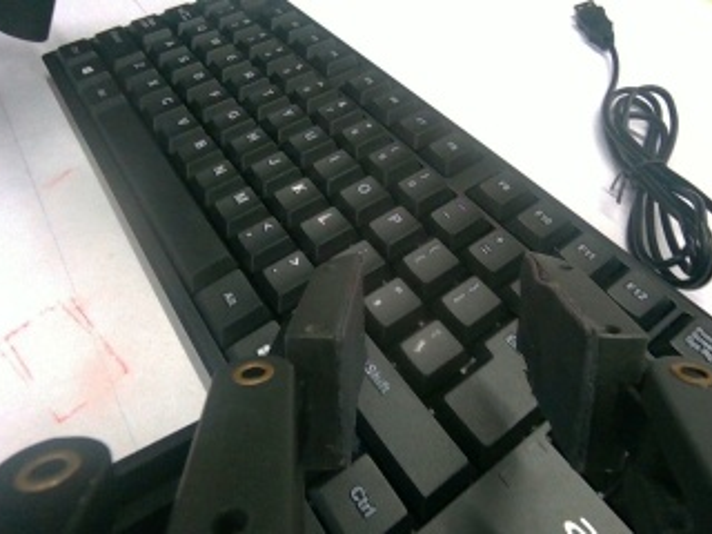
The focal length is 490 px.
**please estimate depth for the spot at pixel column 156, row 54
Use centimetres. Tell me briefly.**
Close to 24.6 centimeters.

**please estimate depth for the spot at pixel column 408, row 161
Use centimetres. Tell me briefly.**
Close to 18.1 centimeters.

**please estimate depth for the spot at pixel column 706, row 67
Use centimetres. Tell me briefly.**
Close to 24.8 centimeters.

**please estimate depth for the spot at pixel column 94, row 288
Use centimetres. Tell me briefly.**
Close to 18.4 centimeters.

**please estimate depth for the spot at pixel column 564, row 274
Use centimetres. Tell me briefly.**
Close to 8.6 centimeters.

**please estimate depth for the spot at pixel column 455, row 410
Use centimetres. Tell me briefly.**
Close to 12.3 centimeters.

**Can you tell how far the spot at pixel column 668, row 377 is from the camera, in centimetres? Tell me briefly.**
Around 6.3 centimeters.

